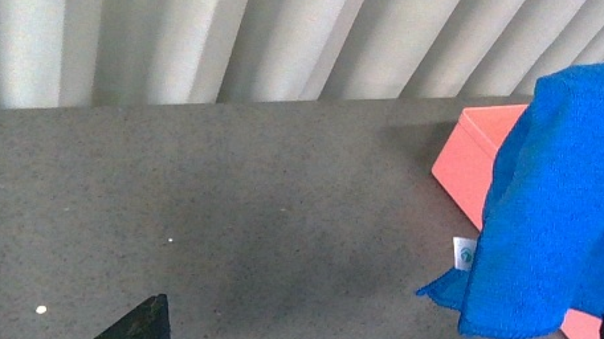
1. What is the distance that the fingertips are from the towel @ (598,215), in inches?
10.8 inches, roughly.
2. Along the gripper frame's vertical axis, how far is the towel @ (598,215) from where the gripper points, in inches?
Shift 3.9 inches down.
